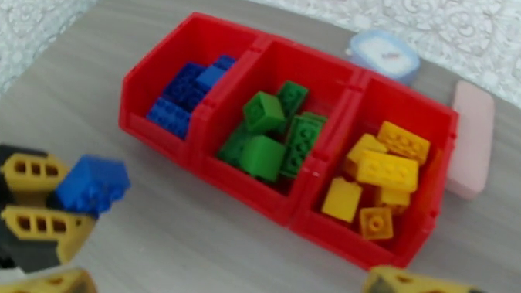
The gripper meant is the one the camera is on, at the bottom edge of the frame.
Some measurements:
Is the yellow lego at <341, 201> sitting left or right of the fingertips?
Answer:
right
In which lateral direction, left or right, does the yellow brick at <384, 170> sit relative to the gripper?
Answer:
right
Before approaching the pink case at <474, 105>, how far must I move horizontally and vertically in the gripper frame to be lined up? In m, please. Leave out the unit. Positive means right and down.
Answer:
[0.317, 0.037]
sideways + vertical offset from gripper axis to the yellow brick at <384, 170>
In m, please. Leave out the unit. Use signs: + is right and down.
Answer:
[0.147, 0.083]
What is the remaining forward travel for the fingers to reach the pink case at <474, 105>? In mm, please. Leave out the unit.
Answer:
252
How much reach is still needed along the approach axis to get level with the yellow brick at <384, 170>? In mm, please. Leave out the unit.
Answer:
183
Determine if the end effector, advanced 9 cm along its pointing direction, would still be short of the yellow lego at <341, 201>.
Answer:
Yep.
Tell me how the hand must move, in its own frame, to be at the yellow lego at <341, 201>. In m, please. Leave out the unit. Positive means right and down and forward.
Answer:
[0.102, 0.109, 0.172]
